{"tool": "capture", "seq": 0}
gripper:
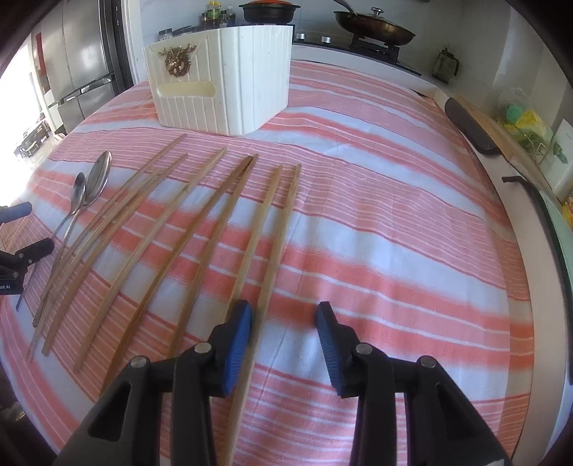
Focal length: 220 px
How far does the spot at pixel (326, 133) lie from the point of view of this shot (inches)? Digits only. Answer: 8.8
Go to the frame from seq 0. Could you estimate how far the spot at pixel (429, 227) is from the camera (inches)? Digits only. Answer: 6.4
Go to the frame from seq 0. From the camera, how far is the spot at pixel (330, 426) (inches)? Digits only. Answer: 3.4
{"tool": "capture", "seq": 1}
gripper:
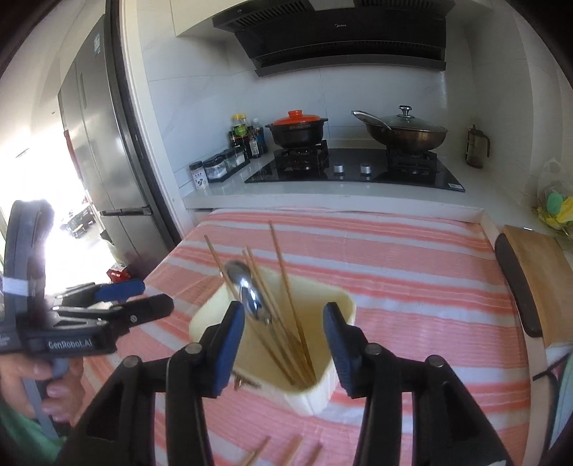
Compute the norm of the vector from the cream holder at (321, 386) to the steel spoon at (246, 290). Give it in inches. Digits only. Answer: 6.1
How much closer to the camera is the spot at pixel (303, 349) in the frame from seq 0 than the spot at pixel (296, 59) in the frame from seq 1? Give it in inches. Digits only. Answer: 23.7
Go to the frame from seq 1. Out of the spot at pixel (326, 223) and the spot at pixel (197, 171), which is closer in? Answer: spot at pixel (326, 223)
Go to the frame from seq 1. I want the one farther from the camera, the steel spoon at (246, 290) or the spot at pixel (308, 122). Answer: spot at pixel (308, 122)
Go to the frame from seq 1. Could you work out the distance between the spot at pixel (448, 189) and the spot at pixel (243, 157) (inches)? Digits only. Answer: 34.3
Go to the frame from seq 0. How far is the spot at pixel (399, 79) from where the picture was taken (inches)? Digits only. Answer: 16.6
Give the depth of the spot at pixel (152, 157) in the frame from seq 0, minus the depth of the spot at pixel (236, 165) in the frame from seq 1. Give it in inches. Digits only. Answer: -29.2
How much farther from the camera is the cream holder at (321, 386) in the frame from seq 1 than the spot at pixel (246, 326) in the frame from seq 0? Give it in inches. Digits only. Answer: 2.2
